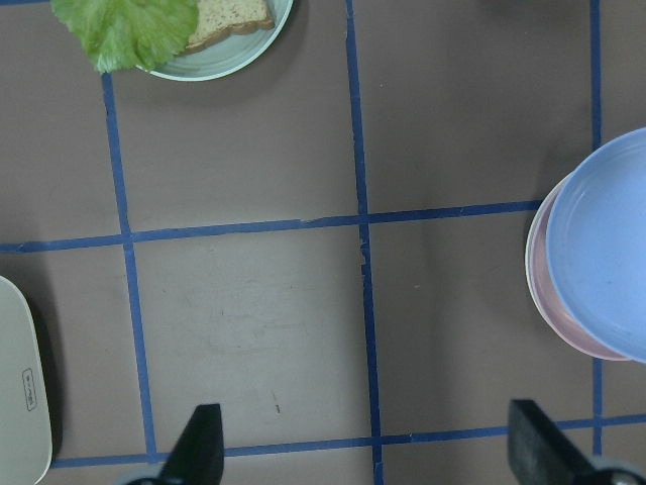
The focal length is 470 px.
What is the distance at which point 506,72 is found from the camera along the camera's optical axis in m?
0.465

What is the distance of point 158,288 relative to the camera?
484mm

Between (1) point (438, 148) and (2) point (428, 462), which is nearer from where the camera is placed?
(1) point (438, 148)

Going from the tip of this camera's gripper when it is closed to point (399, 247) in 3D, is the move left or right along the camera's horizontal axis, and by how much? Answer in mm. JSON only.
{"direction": "right", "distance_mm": 64}

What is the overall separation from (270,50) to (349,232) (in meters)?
0.197

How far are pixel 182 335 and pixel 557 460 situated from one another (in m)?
0.430

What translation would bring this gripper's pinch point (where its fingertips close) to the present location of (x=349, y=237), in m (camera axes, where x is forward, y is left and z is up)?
(0.321, -0.012, 0.064)

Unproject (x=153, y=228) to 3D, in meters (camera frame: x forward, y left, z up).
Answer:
(0.477, 0.175, 0.016)

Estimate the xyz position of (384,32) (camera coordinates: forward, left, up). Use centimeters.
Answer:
(45.9, -5.7, 20.7)

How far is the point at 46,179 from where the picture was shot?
470 millimetres

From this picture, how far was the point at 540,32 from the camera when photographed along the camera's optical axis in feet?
1.515

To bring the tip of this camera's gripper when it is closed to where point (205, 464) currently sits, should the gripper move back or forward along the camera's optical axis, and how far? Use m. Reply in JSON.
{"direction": "back", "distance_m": 0.035}

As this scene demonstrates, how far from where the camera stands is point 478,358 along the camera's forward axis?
0.498 metres

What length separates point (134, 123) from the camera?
0.465 metres

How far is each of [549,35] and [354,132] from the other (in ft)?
0.704

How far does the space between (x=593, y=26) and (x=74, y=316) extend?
0.602 m

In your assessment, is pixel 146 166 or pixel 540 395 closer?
pixel 146 166

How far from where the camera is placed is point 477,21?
45.9 cm

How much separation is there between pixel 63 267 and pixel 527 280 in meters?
0.471

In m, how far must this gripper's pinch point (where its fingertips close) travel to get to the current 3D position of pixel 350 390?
0.353

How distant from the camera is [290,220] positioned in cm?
47.9

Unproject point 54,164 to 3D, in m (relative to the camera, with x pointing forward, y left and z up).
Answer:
(0.468, 0.272, 0.080)

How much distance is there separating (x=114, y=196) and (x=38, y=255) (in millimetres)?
100

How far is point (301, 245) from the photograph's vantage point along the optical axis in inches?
18.95
